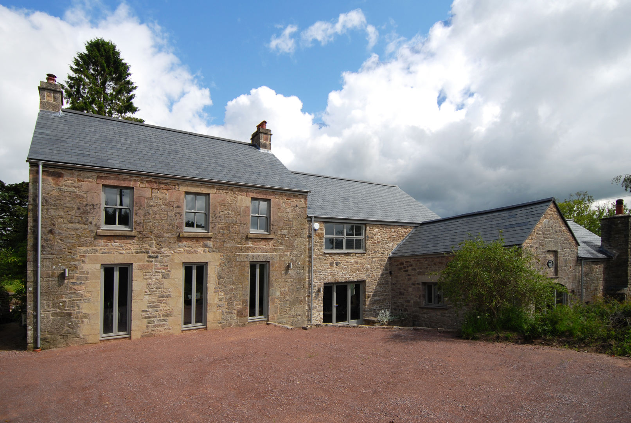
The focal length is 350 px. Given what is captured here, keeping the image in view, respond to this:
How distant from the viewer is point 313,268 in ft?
53.1

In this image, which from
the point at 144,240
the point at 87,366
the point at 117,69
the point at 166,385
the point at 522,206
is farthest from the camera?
the point at 117,69

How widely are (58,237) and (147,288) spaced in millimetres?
3075

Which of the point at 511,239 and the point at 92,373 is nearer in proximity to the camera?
the point at 92,373

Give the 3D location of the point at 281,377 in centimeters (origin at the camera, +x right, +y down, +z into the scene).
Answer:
(-75, 365, 767)

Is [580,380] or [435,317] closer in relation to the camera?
[580,380]

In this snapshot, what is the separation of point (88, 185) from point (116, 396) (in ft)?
23.7

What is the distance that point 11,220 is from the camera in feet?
67.5

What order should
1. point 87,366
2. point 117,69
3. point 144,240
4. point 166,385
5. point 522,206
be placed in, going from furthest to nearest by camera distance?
point 117,69 → point 522,206 → point 144,240 → point 87,366 → point 166,385

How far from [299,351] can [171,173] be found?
7649mm

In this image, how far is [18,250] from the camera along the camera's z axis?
44.1ft

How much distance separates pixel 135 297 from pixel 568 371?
1246 cm

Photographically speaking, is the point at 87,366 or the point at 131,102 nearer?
the point at 87,366

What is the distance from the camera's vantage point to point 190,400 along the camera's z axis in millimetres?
6449

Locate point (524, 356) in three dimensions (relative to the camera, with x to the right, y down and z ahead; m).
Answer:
(5.64, 3.89, 9.39)

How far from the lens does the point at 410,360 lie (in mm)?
9070

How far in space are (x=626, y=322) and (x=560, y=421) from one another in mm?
7320

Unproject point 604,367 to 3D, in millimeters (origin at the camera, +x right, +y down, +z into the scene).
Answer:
(6934, 3730, 8359)

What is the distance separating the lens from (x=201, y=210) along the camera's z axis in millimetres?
13227

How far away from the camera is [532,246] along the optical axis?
44.3 feet

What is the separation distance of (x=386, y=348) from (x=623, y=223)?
16.5 metres

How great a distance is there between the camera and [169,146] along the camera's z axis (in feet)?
47.5

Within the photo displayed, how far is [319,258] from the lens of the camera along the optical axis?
53.8ft
